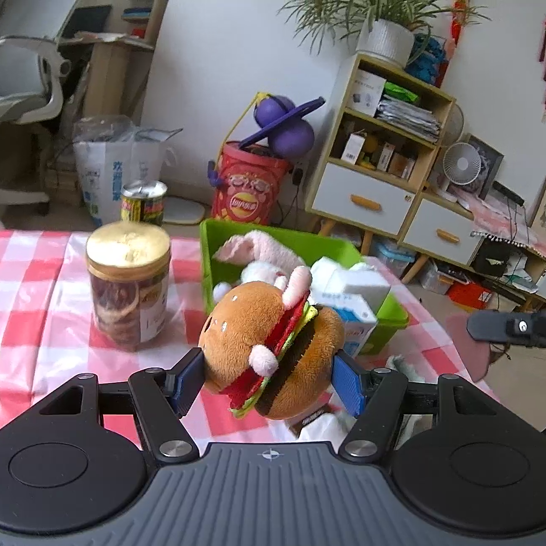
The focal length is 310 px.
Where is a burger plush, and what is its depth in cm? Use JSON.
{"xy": [269, 345], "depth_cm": 13.7}
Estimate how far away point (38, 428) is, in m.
0.06
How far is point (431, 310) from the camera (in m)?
1.22
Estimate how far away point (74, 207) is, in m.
1.11
